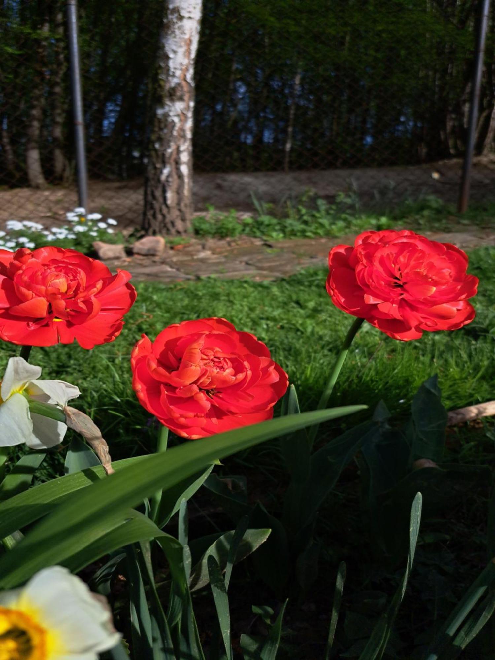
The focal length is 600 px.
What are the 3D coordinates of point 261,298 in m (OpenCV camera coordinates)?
(0.08, -0.17, 3.27)

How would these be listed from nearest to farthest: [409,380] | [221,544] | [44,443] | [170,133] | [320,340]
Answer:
1. [44,443]
2. [221,544]
3. [409,380]
4. [320,340]
5. [170,133]

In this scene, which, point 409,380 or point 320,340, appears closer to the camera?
point 409,380

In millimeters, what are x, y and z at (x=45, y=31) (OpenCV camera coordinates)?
(-1893, -2803, 5609)

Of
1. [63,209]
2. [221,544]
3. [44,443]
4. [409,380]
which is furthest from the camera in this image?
[63,209]

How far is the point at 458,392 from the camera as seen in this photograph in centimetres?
206

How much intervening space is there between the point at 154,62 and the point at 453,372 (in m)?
3.82

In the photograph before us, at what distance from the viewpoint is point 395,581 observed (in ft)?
4.17

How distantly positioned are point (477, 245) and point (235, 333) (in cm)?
437

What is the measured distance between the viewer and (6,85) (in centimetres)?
568

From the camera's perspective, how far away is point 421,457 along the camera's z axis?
4.16ft

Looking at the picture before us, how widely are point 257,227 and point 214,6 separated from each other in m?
2.55

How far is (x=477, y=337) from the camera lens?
2691 millimetres

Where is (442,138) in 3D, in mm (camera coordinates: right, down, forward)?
(2549, -2506, 7809)

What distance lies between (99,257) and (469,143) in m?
3.58

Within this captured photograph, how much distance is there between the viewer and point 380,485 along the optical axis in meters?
1.21

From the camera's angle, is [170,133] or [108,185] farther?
[108,185]

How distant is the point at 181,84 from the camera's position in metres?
4.55

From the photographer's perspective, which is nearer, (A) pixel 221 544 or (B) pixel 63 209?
(A) pixel 221 544

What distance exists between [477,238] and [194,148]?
10.0 ft

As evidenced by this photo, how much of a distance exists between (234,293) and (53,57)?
404 centimetres

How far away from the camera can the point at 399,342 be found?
2559mm

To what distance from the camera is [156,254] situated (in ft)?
14.8
